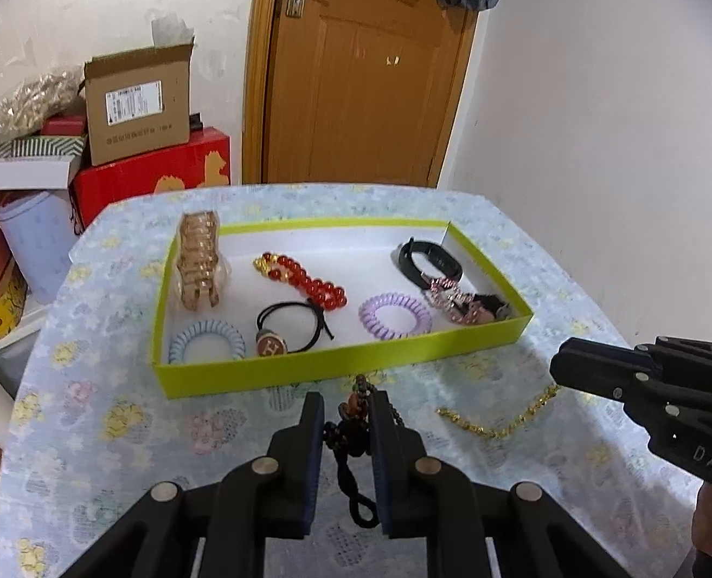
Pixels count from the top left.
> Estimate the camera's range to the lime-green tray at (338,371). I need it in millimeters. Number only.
204
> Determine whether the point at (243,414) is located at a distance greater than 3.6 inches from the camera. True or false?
True.
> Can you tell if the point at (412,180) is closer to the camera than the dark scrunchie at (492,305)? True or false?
False.
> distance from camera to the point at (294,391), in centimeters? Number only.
19.7
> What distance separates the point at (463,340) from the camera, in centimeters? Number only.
22.9
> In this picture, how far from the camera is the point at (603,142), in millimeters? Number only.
845
